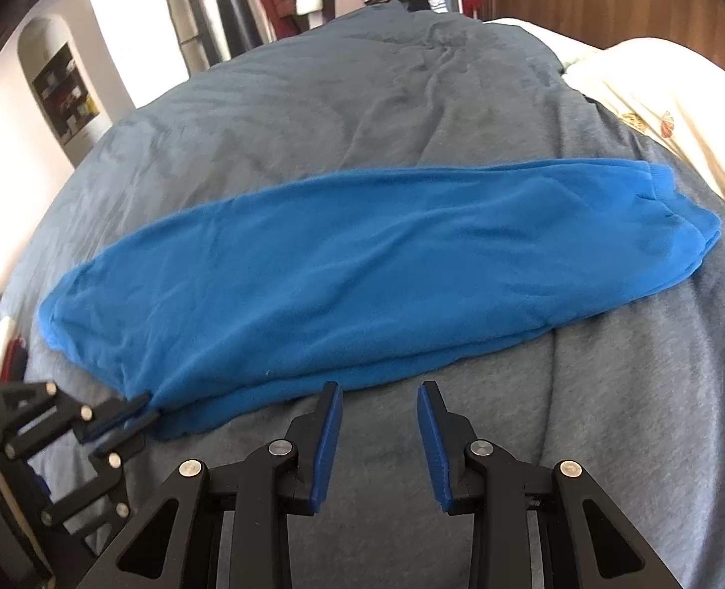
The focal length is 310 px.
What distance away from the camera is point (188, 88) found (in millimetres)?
815

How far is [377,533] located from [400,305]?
12.3 cm

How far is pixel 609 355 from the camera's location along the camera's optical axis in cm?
12.9

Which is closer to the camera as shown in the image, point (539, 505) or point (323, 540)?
point (539, 505)

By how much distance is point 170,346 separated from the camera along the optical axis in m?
0.19

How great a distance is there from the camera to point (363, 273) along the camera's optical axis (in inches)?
7.24

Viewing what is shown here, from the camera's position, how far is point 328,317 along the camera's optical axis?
0.17 meters

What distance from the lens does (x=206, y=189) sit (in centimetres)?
31.4

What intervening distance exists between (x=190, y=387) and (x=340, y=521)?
11.8 cm

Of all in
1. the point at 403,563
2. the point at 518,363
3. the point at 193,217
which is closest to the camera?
the point at 403,563

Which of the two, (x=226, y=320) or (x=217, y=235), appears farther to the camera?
(x=217, y=235)

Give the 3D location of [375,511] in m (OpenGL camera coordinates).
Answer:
(0.005, -0.104, -0.120)

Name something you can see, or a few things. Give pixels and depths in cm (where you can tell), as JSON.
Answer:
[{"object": "grey bed cover", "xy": [623, 412], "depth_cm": 10.7}, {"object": "plain grey blanket", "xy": [354, 109], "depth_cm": 35.6}, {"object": "cream sheet", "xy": [682, 113]}]

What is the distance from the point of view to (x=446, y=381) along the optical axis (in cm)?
15.4

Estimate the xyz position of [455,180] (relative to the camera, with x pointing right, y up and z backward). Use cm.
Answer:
(7.3, 9.1, -22.5)

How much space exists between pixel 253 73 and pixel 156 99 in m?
0.78

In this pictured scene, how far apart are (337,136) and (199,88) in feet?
2.75

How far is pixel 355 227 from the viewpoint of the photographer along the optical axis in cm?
22.1
